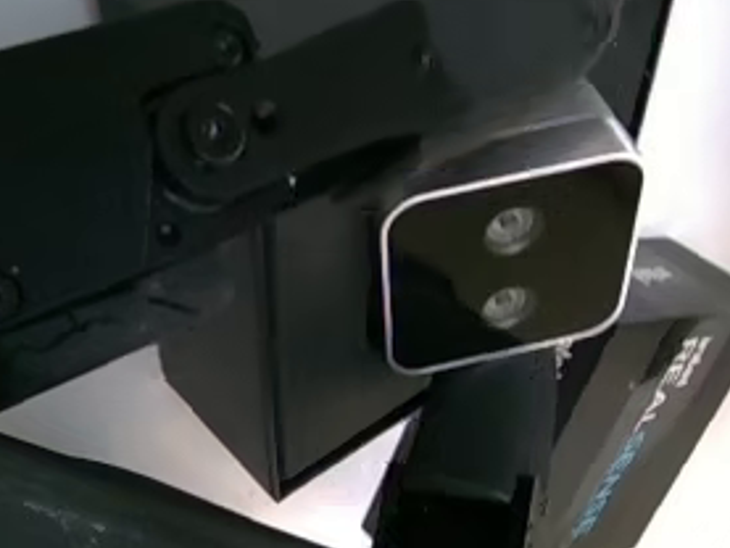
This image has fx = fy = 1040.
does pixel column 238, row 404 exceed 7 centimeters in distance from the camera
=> yes
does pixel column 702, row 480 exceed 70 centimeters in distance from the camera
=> no
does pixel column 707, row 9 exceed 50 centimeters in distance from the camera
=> no
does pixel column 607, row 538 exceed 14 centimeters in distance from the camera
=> yes
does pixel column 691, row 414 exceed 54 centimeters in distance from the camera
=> no
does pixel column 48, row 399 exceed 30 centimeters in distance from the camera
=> no
